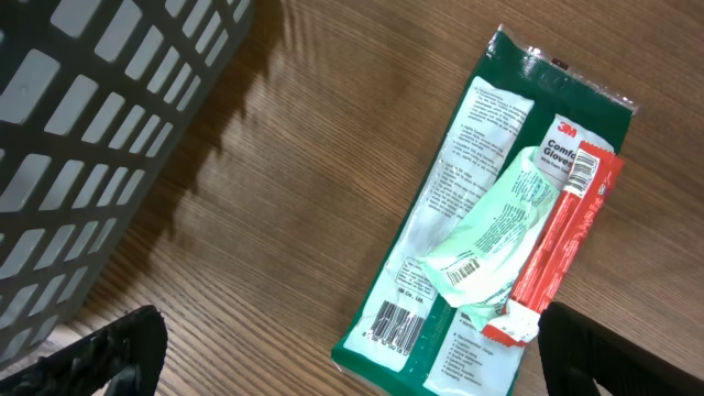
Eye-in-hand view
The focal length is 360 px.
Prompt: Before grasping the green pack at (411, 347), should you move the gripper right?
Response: Yes.

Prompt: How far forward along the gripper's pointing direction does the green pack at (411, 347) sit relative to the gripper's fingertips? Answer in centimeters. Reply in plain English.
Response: 12.2 cm forward.

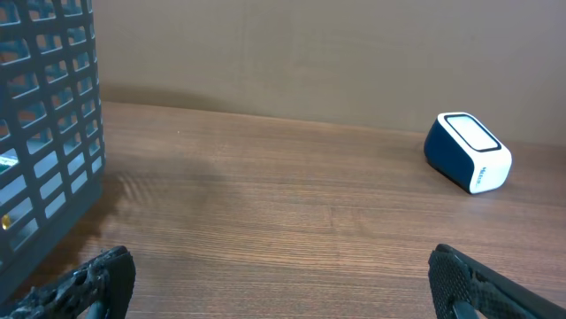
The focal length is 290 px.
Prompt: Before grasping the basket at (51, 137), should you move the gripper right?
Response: No.

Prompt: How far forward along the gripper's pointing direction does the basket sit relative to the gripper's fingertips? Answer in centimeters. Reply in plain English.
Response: 15.4 cm forward.

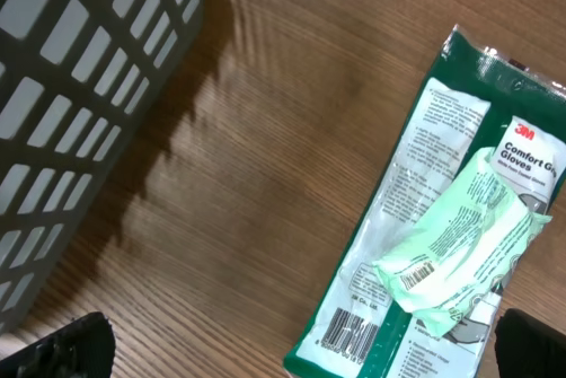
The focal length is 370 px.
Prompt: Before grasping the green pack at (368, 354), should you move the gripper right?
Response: Yes.

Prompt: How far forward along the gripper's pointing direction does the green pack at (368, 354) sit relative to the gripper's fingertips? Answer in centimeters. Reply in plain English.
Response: 12.3 cm forward.

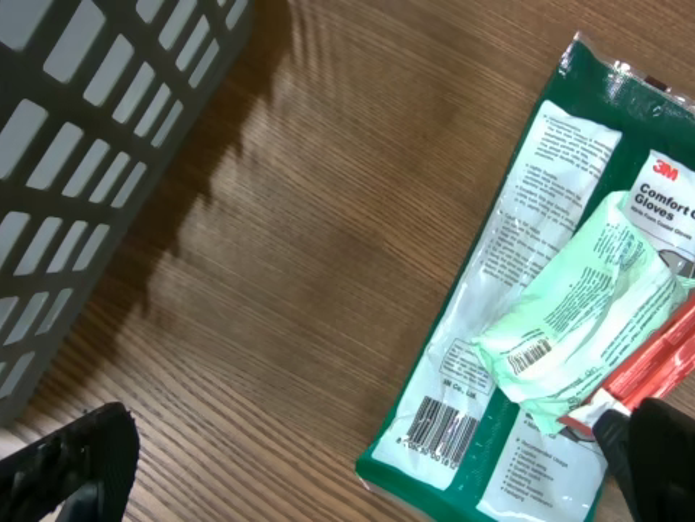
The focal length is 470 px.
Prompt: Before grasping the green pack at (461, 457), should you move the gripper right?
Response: Yes.

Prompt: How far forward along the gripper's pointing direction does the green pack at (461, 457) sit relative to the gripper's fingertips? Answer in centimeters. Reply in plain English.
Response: 12.2 cm forward.

